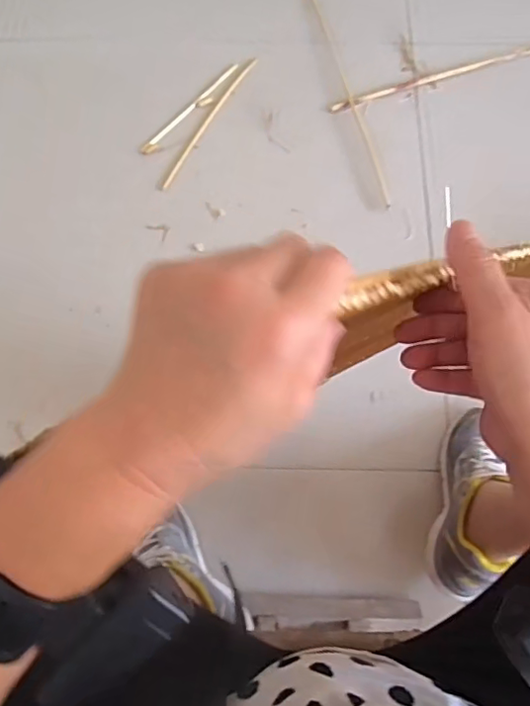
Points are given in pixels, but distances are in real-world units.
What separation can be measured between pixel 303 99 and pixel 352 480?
2.194ft

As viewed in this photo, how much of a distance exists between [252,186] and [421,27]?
0.51 metres

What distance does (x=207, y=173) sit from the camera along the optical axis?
0.93 metres

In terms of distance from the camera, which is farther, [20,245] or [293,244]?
[20,245]

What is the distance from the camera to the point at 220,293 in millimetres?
204

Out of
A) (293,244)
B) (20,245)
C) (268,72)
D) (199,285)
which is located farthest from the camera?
(268,72)

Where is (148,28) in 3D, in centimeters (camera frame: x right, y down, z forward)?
(-20.7, -57.8, 98.6)

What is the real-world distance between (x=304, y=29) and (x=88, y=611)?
106.9cm

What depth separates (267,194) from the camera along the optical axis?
912 millimetres

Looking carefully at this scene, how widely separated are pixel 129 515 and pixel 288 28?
1052mm

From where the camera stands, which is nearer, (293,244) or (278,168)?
(293,244)

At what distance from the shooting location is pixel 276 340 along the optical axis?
20.1 cm

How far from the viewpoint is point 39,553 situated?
22.1 cm

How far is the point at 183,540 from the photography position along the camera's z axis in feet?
2.26

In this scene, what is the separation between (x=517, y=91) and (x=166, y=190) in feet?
2.14

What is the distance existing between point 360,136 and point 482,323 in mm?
781

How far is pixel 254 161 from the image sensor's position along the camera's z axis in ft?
3.07

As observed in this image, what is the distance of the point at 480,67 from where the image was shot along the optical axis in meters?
1.00

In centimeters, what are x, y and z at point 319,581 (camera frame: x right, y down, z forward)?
(10.0, 41.6, 100.7)

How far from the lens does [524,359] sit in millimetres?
246

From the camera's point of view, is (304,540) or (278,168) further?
(304,540)

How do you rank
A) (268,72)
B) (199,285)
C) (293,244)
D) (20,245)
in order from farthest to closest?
(268,72), (20,245), (293,244), (199,285)

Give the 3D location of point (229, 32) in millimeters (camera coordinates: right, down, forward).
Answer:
(-64, -587, 1015)
